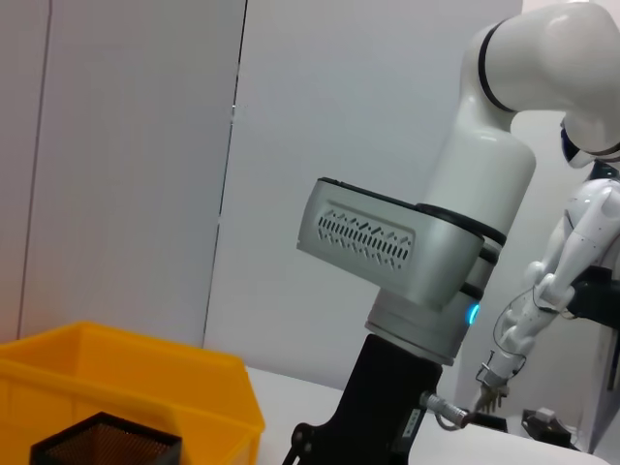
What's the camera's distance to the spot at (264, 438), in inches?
27.3 inches.
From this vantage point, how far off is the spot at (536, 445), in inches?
Its depth is about 31.1 inches.
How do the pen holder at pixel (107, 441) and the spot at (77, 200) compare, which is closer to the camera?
The pen holder at pixel (107, 441), it seems.
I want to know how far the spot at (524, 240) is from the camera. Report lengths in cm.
Depth: 242.6 centimeters.
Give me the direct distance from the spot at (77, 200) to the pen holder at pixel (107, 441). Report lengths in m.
The distance is about 0.268 meters.
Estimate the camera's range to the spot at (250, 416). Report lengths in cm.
Around 58.0 centimeters.
